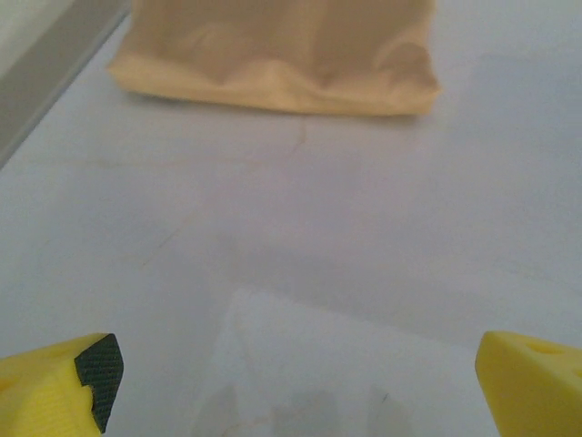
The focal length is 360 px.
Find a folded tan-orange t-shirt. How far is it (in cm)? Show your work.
Position in the image: (282, 55)
Opposite edges: (113, 58), (430, 58)
Span in pixels = 430 - 113 = 317 px
Real span ~ 20.4 cm
Depth = focal length * real span / span in pixels = 360 * 20.4 / 317 = 23.2 cm
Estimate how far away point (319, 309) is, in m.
0.18
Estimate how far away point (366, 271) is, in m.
0.19
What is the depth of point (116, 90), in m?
0.26
